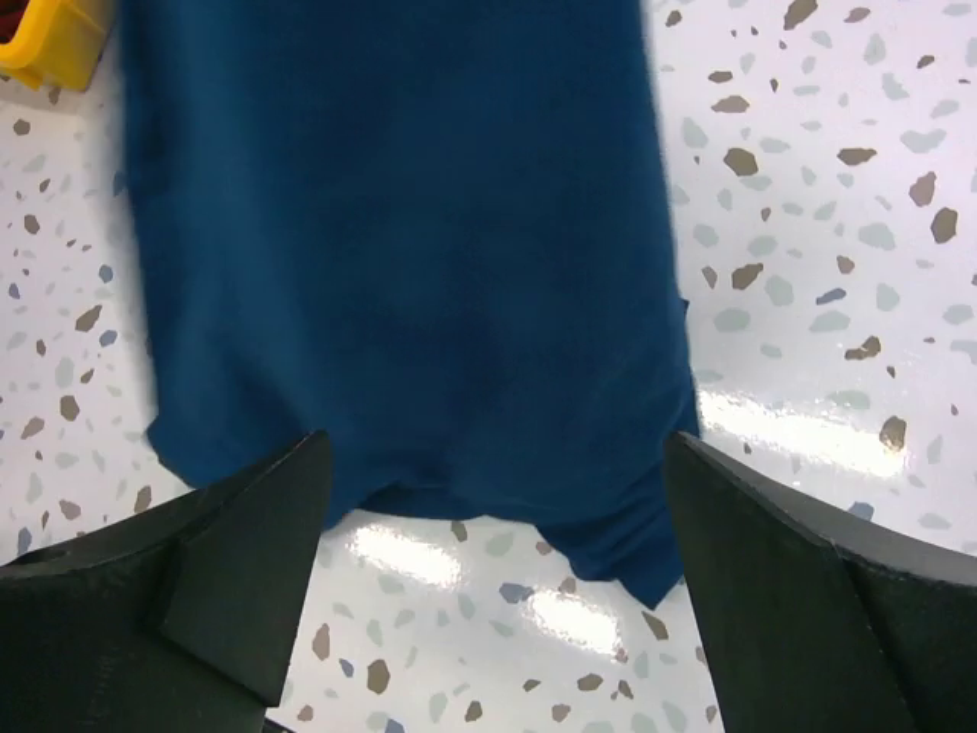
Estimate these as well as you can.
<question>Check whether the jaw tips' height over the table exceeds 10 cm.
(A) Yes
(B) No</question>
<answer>(A) Yes</answer>
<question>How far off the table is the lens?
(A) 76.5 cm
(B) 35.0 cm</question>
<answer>(B) 35.0 cm</answer>
